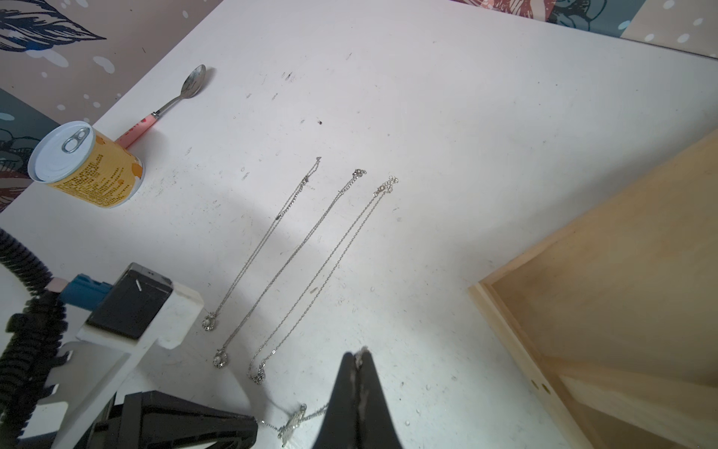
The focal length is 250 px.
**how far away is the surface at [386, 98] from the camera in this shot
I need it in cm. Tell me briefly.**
31.6 centimeters, roughly.

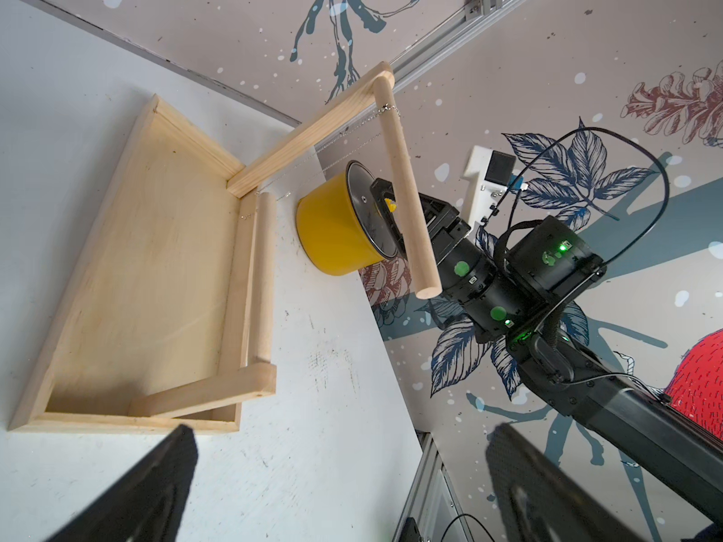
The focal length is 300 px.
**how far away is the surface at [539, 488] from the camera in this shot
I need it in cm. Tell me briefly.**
7.6 centimeters, roughly.

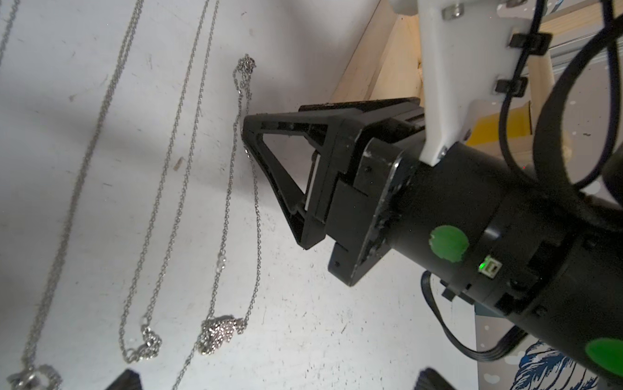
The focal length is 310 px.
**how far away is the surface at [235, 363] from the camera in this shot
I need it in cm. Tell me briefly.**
17.2 centimeters, roughly.

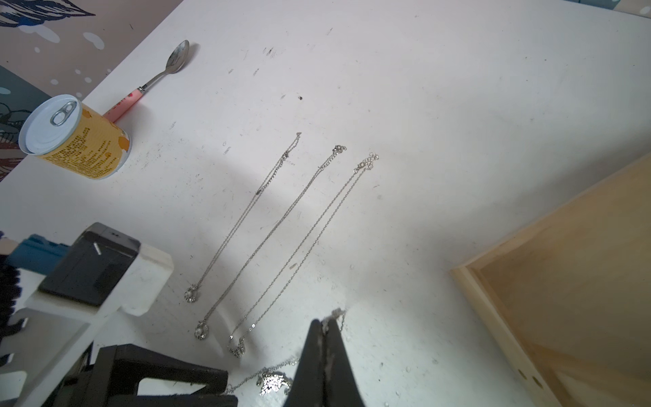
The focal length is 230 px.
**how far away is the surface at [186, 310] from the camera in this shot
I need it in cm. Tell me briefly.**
22.5 centimeters, roughly.

